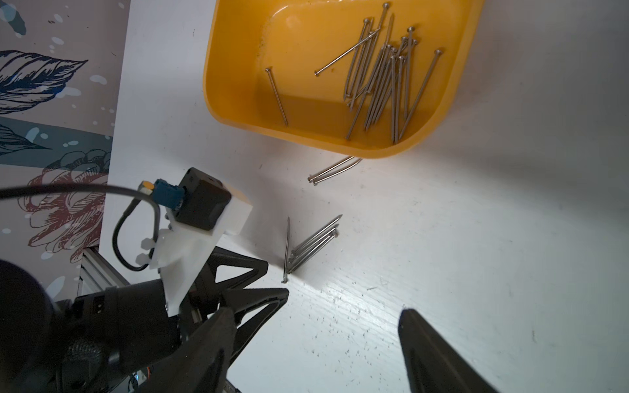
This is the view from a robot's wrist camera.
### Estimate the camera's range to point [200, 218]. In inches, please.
5.7

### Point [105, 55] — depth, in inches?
18.9

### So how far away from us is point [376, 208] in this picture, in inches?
8.6

